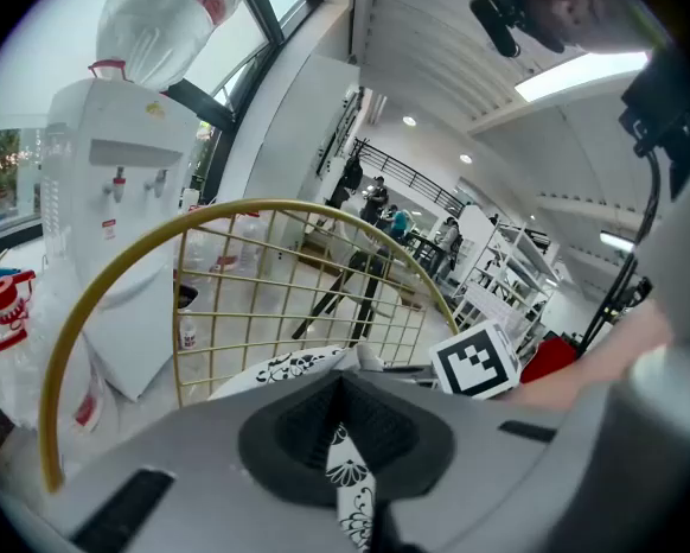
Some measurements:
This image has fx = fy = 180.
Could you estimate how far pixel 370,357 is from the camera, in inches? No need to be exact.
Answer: 10 in.
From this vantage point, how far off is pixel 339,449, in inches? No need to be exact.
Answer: 8 in.
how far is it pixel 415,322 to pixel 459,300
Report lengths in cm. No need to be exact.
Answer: 155 cm.
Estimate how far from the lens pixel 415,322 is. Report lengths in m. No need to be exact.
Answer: 2.07 m.
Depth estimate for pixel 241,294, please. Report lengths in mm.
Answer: 1102 mm.
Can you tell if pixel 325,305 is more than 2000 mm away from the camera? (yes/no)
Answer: No.
